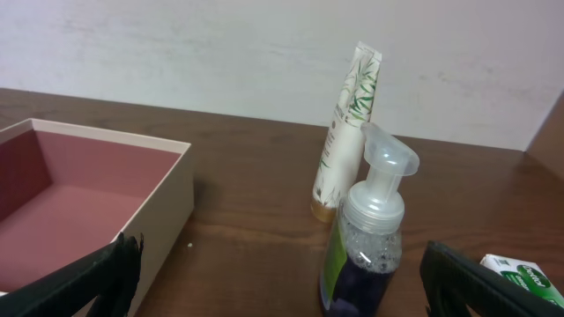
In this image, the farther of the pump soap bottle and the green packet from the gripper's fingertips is the green packet.
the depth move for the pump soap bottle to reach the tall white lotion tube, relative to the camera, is farther
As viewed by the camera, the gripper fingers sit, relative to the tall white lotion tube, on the left.
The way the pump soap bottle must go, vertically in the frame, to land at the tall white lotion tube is up.
